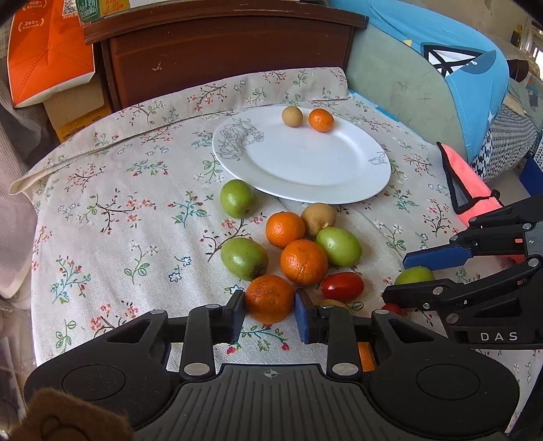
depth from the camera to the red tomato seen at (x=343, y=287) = 164 mm
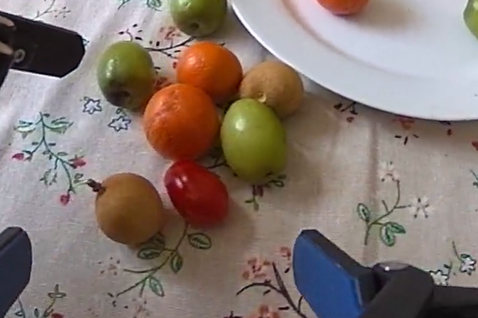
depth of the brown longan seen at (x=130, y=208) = 200 mm
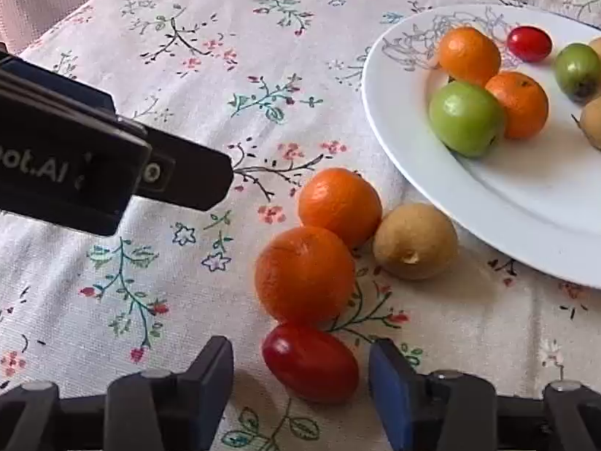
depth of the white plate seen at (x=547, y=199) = 208 mm
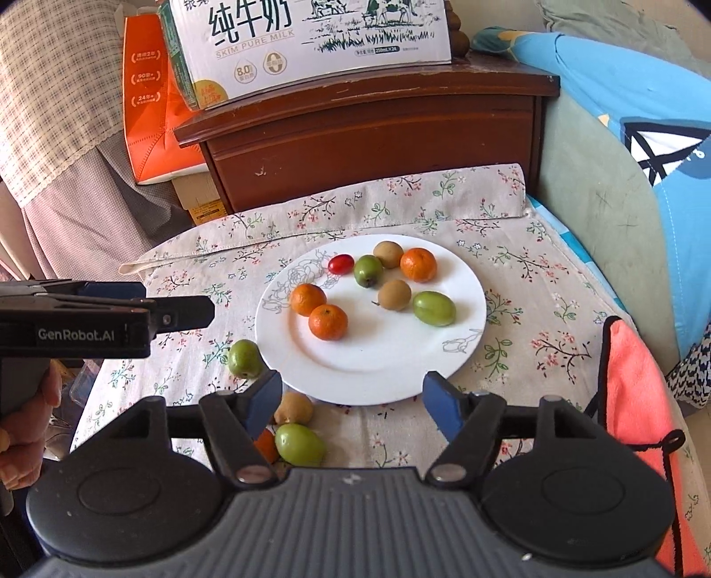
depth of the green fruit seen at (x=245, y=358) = 255 mm
